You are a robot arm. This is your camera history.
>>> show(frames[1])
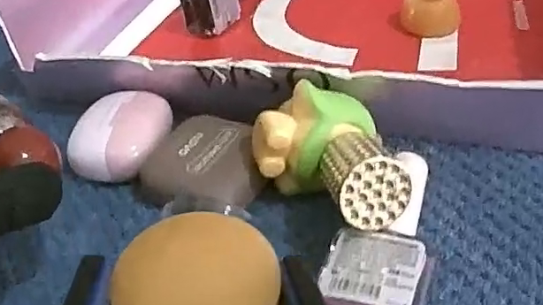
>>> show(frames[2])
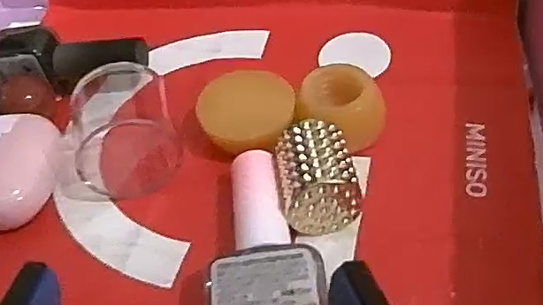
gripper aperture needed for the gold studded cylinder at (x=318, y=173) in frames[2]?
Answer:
Probably around 2.6 cm.
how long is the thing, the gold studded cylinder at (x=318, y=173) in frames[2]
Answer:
It comes to about 4.0 cm.
